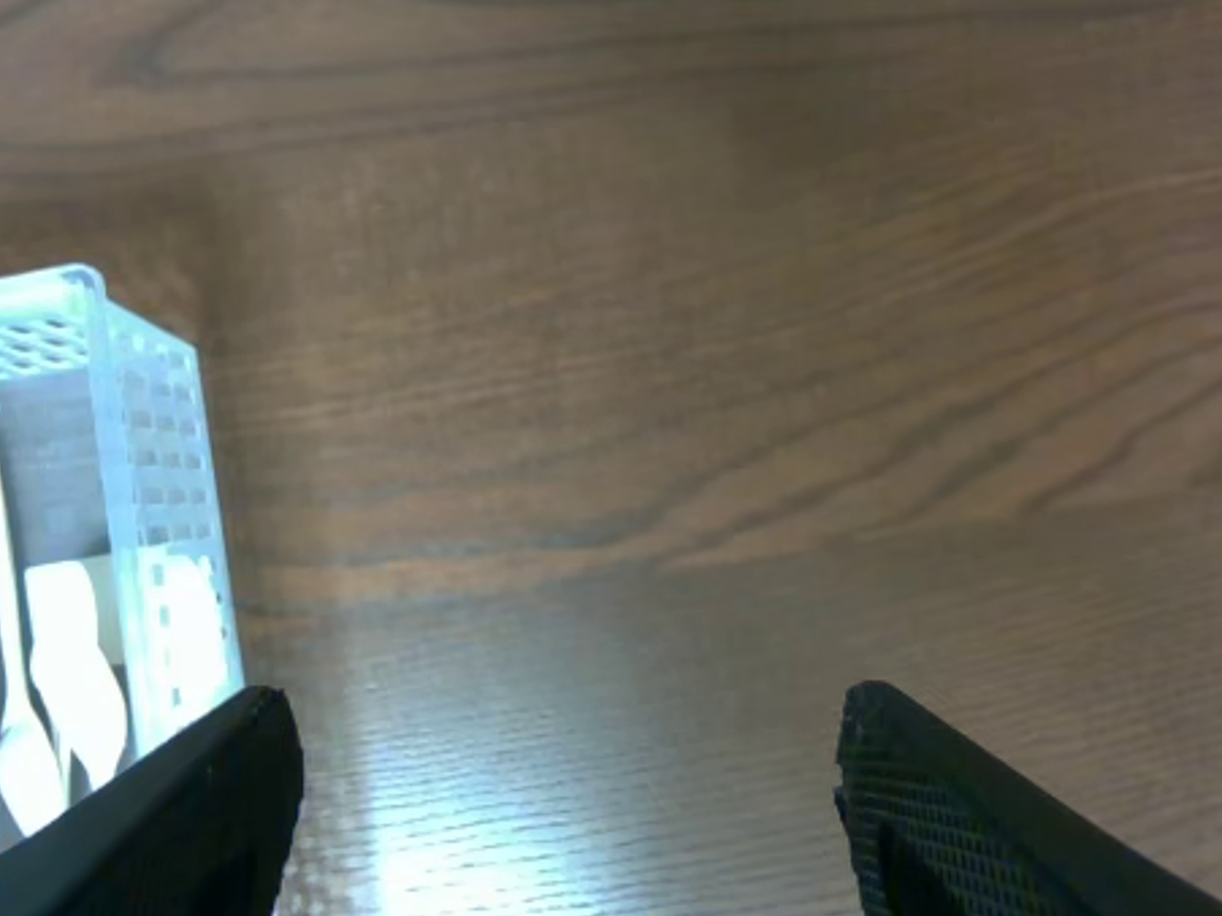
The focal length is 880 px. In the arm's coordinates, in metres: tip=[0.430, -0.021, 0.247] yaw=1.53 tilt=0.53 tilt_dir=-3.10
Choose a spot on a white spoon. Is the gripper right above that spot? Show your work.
White spoon: pixel (28, 773)
Where the gripper would land: (588, 584)
Error right in the picture ≈ -0.221 m
Error up in the picture ≈ -0.076 m
Picture right, in the arm's axes = (cos(yaw), sin(yaw)) = (cos(1.53), sin(1.53)) = (0.041, 0.999)
Picture up, in the arm's axes = (-sin(yaw), cos(yaw)) = (-0.999, 0.041)
Move = error right × picture right + error up × picture up = -0.221 × (0.041, 0.999) + (-0.076) × (-0.999, 0.041) = (0.067, -0.224) m
New position = tip + move = (0.430, -0.021) + (0.067, -0.224) = (0.497, -0.245) m
Distance to move = √(0.067² + (-0.224)²) = 0.234 m
Lined up (within 0.02 m)? 0.234 ≥ 0.02, so no
